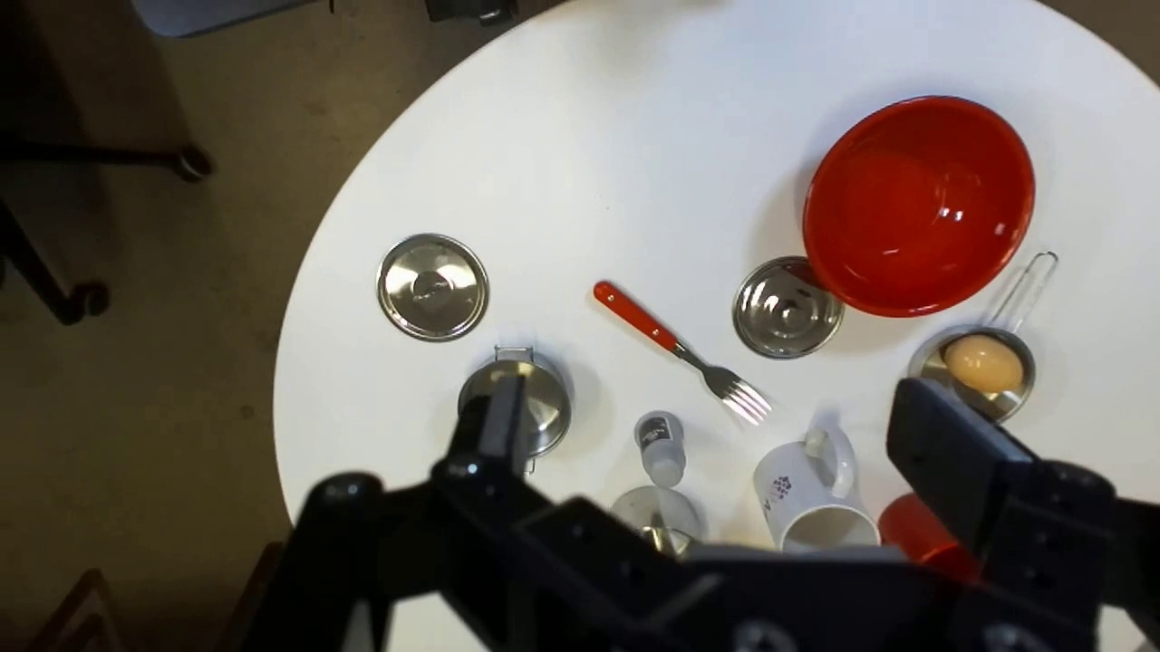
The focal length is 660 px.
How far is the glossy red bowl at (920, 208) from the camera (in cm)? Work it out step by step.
Physical span ≈ 15.7 cm
Edge pixels: (854, 126), (983, 287)
Apparent span = √((983 - 854)² + (287 - 126)²) = 206 px
Distance from the camera = focal length × physical span / apparent span = 660 × 15.7 / 206 = 50.3 cm
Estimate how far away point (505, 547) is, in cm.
9.8
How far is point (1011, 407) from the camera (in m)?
0.56
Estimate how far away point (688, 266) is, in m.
0.57
